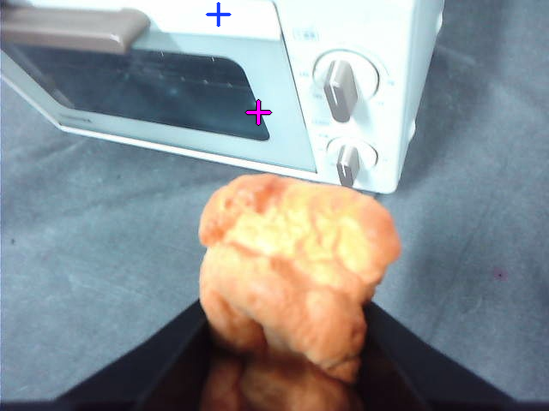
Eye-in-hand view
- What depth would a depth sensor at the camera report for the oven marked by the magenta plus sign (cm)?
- 28.2 centimetres
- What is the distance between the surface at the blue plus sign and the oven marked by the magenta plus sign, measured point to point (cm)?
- 8.6 centimetres
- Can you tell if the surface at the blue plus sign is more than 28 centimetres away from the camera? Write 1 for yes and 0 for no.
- 0
